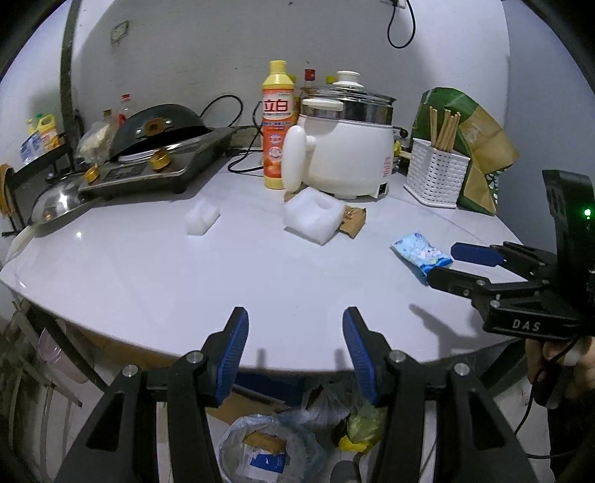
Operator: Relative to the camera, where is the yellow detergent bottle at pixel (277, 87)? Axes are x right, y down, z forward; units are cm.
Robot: (-2.5, -25.9, 28.8)
